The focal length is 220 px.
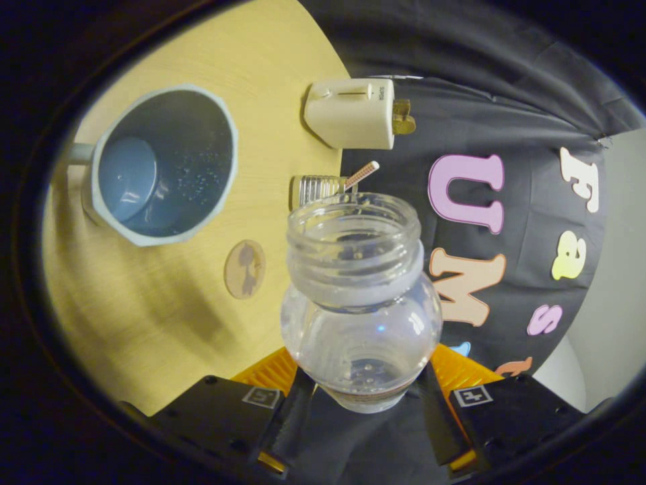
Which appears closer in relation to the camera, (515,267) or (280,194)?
(280,194)

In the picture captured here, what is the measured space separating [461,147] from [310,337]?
2.959ft

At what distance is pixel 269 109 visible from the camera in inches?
10.71

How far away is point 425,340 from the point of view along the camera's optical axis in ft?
0.241

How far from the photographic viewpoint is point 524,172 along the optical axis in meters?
0.558

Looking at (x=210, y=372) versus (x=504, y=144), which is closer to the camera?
(x=210, y=372)

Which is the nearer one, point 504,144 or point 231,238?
point 231,238

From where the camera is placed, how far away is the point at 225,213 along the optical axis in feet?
0.827

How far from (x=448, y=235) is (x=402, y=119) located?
519mm

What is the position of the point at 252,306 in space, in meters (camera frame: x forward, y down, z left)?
(0.312, 0.107, 0.112)

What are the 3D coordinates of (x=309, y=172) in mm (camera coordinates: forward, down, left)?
(437, -166, 32)

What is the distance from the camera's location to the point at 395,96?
700mm

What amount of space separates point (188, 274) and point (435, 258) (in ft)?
2.504

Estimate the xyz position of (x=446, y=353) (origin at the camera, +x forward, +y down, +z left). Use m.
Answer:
(0.095, 0.073, -0.066)

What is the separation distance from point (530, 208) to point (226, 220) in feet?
3.181

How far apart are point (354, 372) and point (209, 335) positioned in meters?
0.229

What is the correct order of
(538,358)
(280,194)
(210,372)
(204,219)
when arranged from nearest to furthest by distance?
1. (204,219)
2. (210,372)
3. (280,194)
4. (538,358)

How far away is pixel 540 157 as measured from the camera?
0.511 m

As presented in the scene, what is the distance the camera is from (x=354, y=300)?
0.065 m

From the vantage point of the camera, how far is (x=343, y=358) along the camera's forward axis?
7.5cm

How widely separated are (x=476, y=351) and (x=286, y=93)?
119.1 centimetres

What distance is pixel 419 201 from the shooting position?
734 millimetres

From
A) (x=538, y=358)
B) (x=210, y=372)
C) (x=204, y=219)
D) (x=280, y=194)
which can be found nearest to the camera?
(x=204, y=219)
